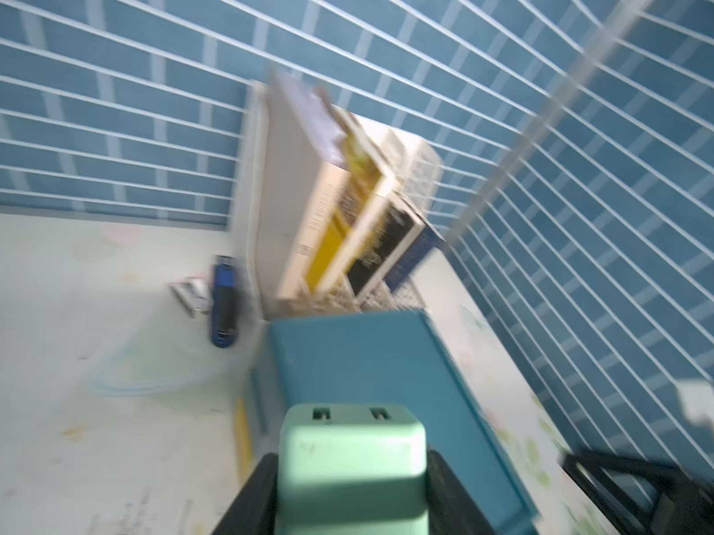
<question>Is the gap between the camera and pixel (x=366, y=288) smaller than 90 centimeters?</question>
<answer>Yes.</answer>
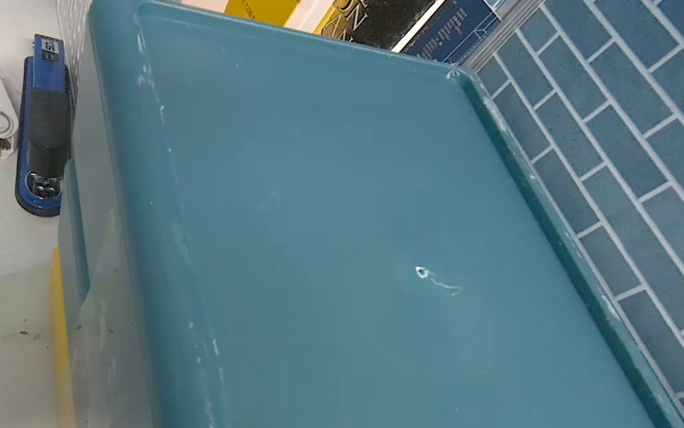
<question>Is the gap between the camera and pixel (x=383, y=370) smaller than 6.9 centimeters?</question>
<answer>No.</answer>
